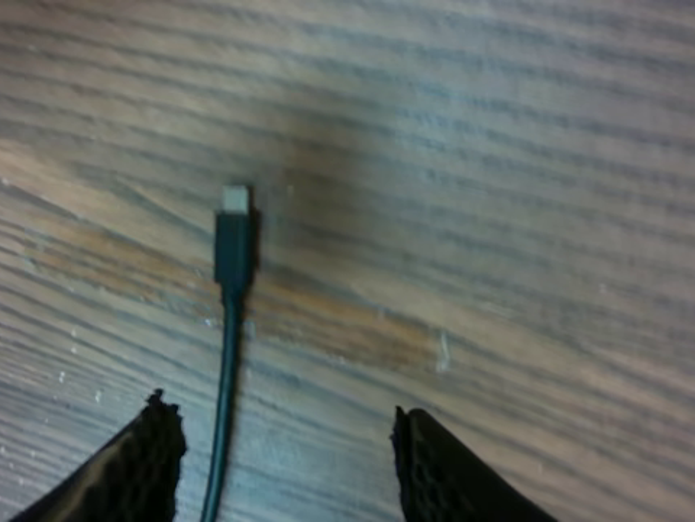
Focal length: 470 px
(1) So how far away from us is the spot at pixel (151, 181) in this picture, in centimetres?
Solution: 13.0 cm
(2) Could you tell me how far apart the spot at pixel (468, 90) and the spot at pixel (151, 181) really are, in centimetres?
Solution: 9.2 cm
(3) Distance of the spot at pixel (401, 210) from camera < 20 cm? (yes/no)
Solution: Yes
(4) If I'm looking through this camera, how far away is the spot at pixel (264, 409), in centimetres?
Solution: 14.3 cm
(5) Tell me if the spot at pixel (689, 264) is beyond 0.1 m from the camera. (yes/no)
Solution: Yes
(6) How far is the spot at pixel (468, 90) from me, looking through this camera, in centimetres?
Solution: 13.0 cm
